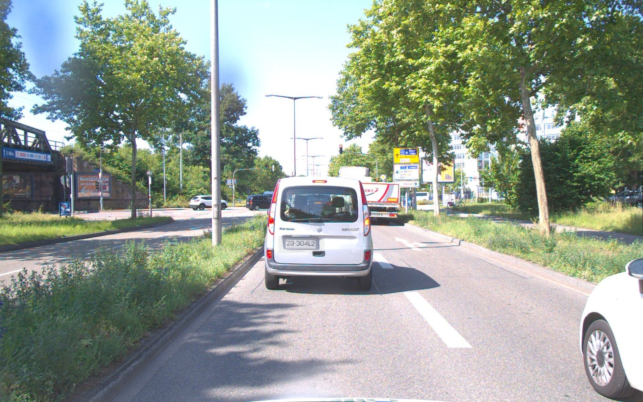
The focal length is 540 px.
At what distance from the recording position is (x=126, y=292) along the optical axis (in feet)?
18.6

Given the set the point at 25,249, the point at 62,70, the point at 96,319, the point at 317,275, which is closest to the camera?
the point at 96,319

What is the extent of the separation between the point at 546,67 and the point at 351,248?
999cm

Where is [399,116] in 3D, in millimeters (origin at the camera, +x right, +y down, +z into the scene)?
(5357, -5745, 39889)

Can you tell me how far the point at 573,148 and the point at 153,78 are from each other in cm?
2426

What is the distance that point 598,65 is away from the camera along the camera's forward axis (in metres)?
12.9

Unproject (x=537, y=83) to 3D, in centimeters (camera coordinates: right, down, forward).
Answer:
(676, -348, 1737)

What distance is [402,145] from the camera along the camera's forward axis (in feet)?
146

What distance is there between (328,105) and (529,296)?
3596cm

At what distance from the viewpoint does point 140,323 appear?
532 cm

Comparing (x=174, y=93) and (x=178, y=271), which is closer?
(x=178, y=271)

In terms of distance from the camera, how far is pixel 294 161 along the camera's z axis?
50.2 metres

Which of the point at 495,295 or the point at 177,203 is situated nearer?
the point at 495,295

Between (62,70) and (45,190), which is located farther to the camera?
(45,190)

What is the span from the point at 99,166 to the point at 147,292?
208 ft

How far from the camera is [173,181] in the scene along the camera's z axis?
7729cm

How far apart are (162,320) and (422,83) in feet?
74.7

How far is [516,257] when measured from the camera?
1278cm

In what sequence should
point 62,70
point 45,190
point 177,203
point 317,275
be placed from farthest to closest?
point 177,203 → point 45,190 → point 62,70 → point 317,275

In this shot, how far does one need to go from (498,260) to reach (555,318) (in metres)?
6.62

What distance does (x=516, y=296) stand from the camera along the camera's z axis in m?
8.52

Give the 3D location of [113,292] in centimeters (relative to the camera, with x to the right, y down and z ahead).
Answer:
(-191, 81, 484)

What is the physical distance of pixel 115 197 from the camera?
65492 mm
